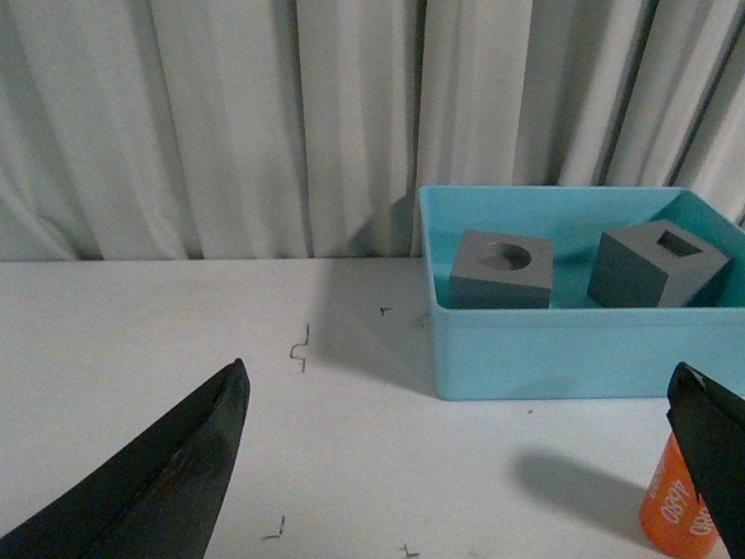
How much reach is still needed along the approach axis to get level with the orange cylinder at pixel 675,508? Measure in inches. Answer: 4.4 in
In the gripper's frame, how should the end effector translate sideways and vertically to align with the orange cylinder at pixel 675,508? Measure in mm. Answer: 159 mm right and 215 mm down
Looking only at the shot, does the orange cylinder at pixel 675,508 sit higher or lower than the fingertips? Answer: lower
